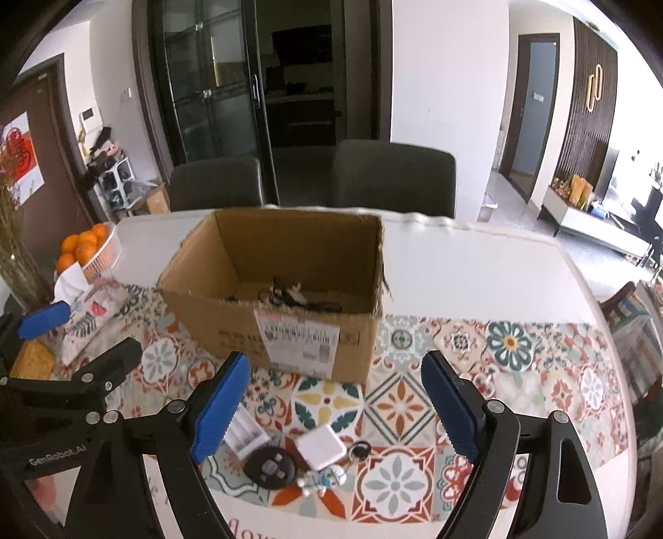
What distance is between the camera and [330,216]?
11.74 inches

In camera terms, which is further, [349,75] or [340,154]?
[349,75]

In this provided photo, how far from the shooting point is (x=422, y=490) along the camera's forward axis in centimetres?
20.8

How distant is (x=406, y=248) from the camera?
19.30 inches

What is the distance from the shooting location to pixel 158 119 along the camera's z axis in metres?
1.162

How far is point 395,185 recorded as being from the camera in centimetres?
69.1

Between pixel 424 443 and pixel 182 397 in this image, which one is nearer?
pixel 424 443

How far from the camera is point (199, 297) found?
0.705 feet

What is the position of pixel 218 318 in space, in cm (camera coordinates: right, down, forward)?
(-11.5, 3.2, 23.4)

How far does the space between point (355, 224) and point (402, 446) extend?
0.272m

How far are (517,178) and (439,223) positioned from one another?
132.72 inches

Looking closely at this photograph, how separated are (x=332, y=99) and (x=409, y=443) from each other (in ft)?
10.877

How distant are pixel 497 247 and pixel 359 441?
1.610ft

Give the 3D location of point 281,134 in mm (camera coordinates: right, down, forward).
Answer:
(-709, -1987, 2880)

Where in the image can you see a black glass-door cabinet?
(215, 79)

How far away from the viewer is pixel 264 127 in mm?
1276

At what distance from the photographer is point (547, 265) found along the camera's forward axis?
0.445 metres

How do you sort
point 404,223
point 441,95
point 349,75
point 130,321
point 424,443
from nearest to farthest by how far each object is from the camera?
point 424,443, point 130,321, point 404,223, point 441,95, point 349,75
